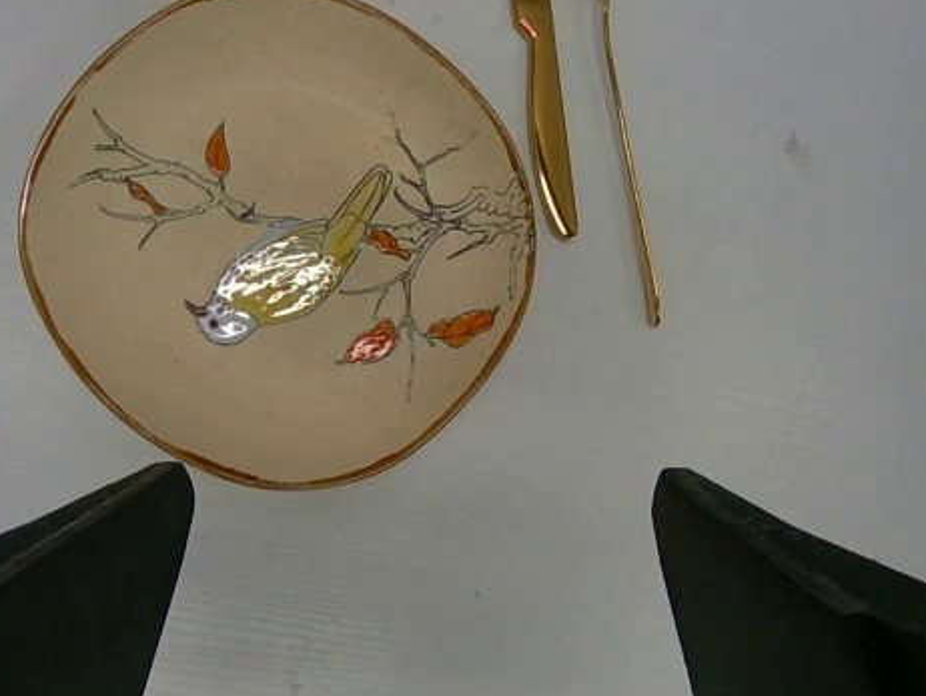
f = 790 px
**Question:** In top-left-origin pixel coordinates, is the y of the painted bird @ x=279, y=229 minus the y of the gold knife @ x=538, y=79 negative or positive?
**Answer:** Positive.

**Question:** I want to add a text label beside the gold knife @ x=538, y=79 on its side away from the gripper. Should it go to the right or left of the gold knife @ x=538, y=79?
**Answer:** Right.

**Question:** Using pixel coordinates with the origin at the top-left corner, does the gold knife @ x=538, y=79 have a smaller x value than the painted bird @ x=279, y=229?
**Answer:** No.

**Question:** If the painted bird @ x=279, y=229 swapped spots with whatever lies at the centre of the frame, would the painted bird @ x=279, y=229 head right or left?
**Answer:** Right.

